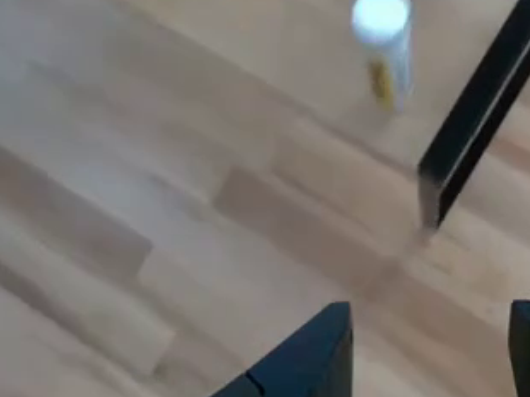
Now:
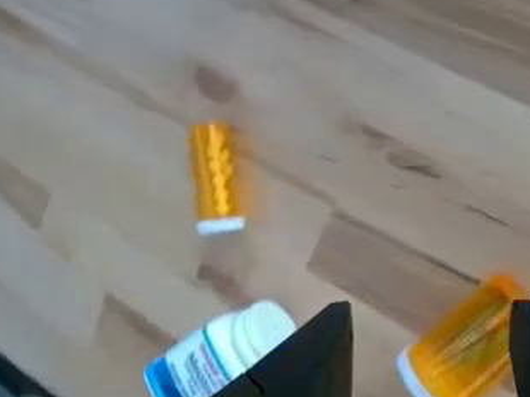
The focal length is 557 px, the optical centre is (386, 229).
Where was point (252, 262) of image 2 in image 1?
out of view
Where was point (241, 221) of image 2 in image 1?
out of view
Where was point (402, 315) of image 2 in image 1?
out of view
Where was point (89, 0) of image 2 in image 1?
out of view
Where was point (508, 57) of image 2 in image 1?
out of view
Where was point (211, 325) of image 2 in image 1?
out of view
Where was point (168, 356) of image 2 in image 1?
out of view
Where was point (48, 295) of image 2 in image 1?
out of view
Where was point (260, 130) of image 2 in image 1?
out of view
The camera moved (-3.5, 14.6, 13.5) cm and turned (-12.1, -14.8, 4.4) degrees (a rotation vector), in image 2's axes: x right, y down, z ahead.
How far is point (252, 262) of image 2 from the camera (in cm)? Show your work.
In image 1: out of view, so can't triangulate
Depth by eye: about 32.8 cm
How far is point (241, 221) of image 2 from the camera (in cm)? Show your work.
In image 1: out of view, so can't triangulate
Depth by eye: about 31.6 cm
